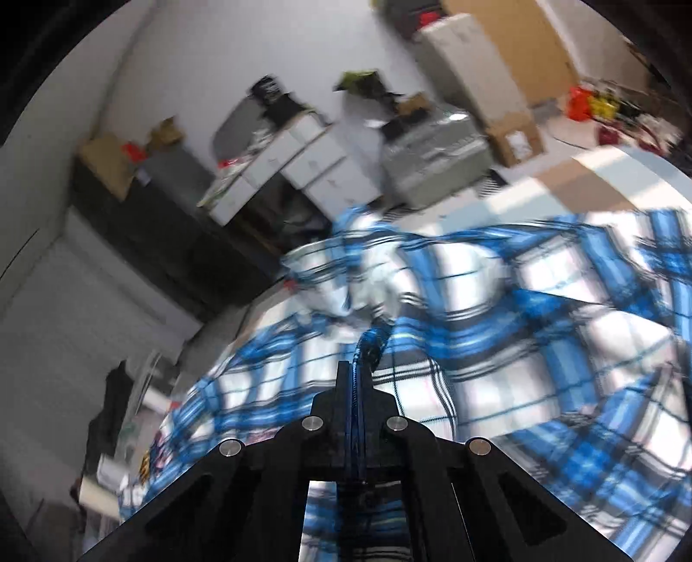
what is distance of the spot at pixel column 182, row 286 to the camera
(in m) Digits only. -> 2.054
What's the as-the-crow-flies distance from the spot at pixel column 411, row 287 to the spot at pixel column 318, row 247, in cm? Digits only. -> 12.1
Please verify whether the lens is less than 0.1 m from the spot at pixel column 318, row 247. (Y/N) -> N
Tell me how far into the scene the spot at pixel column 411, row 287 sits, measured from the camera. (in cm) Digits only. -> 19.7
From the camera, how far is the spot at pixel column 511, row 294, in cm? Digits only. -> 16.3
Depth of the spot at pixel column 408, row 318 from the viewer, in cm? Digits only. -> 18.0
